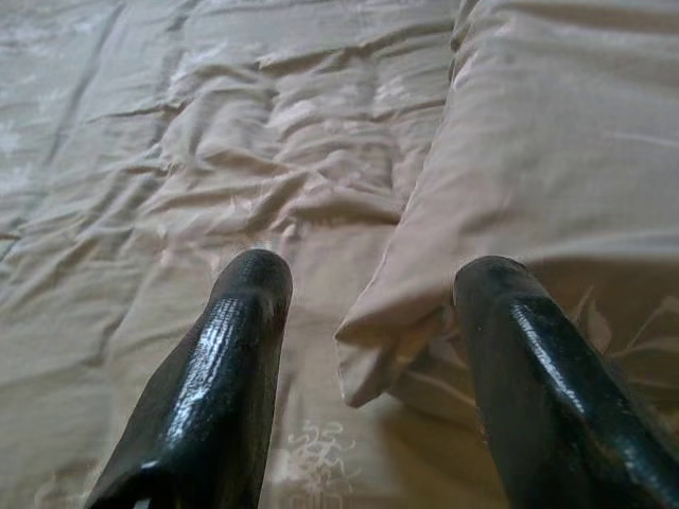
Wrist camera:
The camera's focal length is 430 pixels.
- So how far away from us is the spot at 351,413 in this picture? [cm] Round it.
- 31 cm
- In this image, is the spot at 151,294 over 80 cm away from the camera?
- Nope
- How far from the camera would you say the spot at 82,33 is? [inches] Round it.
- 29 in
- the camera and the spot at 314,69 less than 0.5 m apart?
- Nope
